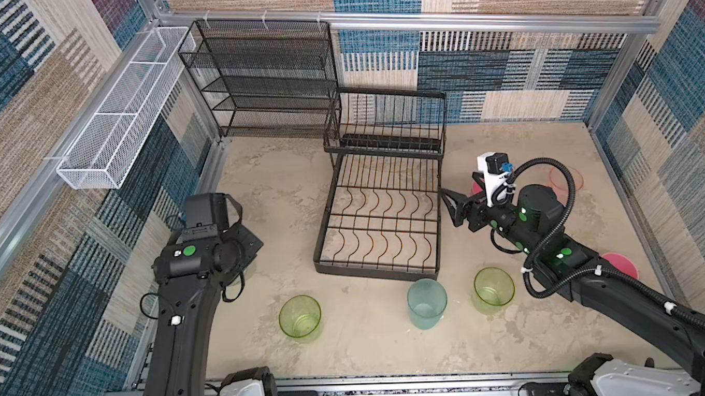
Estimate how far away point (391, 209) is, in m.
1.02
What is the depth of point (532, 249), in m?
0.65
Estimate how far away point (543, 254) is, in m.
0.61
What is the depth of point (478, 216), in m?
0.71
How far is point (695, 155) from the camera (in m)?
0.86
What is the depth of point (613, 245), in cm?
98.1
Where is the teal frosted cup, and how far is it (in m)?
(428, 301), 0.862 m
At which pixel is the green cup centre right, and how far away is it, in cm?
(494, 287), 89.7 cm
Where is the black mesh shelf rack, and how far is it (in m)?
(261, 77), 1.128 m
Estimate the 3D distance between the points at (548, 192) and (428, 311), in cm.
42.0
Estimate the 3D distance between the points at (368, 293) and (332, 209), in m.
0.23
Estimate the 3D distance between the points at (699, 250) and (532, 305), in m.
0.38
